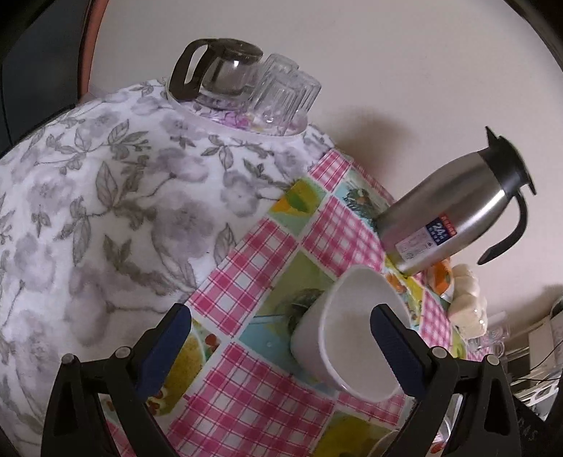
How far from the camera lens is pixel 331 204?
313 millimetres

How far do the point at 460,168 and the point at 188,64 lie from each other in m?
0.393

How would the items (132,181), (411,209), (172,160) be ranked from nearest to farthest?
1. (132,181)
2. (172,160)
3. (411,209)

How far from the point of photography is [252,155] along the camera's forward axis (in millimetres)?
289

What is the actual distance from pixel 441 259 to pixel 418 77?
1.122 ft

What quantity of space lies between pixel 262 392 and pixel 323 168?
32.3cm

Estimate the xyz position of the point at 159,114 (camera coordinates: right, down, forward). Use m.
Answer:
(-0.171, -0.167, 0.253)

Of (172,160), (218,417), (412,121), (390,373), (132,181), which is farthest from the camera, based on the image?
(412,121)

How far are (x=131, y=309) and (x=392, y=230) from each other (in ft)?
1.124

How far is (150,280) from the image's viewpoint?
0.500ft

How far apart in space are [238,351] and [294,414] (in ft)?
0.260

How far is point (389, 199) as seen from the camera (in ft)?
1.392

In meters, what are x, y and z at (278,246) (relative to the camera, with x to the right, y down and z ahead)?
(-0.003, 0.019, 0.228)

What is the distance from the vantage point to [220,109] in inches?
12.25

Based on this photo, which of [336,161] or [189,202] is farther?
[336,161]

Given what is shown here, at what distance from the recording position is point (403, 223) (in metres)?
0.295

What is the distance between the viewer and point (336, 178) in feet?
1.167

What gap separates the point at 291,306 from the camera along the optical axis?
20.0cm

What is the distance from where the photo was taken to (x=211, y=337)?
0.502 ft

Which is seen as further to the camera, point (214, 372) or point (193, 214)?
point (193, 214)

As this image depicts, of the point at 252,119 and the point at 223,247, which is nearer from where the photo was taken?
the point at 223,247

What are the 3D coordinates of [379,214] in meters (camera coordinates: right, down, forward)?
(0.175, -0.027, 0.372)

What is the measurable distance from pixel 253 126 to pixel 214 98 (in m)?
0.080
